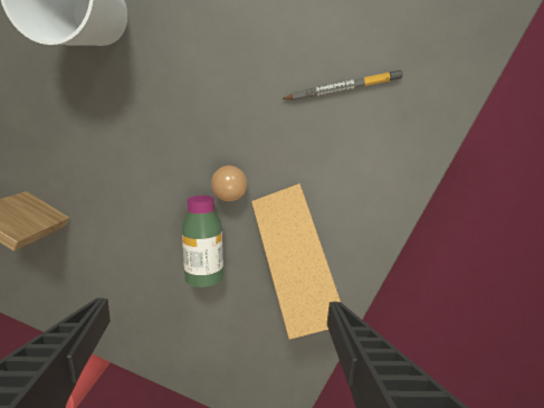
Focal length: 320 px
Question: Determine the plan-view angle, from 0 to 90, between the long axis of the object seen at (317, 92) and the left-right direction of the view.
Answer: 10 deg.

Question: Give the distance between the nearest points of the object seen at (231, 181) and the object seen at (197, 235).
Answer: 0.5 centimeters.

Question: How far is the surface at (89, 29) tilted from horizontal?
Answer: 81 deg.

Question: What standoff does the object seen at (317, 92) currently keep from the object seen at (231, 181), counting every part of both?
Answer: 8.8 centimeters.

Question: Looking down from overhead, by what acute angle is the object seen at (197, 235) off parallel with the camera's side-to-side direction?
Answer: 90 deg.

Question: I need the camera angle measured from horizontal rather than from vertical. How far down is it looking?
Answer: 73 deg.

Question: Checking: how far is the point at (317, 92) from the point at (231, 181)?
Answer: 12.9 centimeters.

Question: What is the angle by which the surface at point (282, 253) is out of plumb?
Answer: 57 deg.

